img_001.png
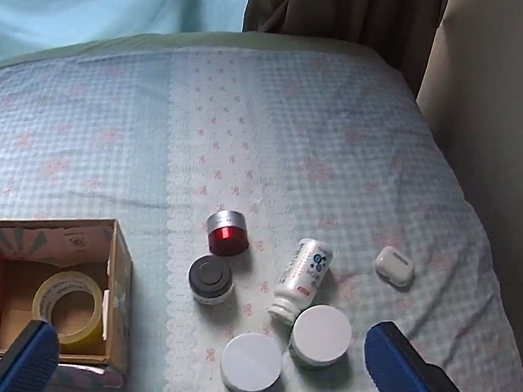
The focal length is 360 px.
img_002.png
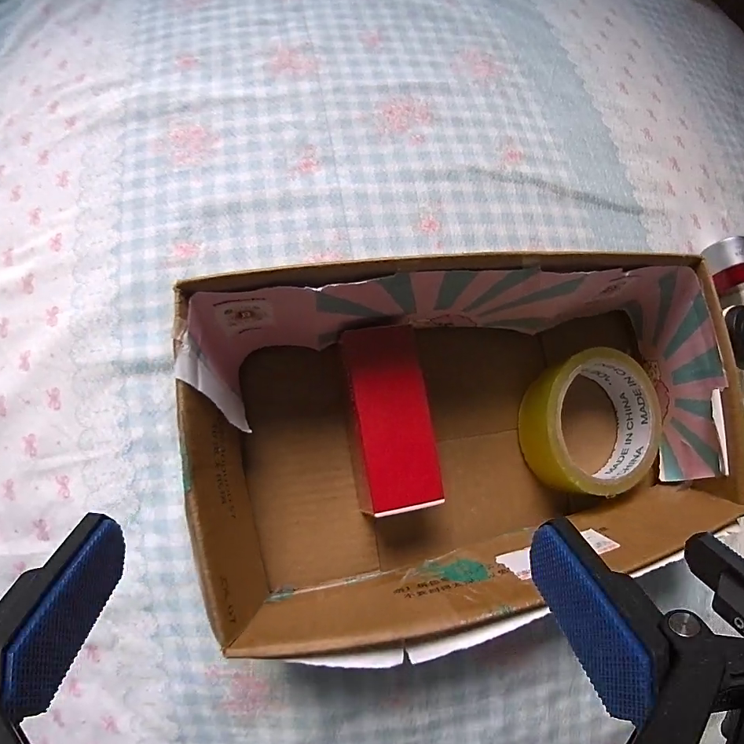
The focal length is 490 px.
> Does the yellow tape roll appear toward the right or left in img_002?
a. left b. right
b
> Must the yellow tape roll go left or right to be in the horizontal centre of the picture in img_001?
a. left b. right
b
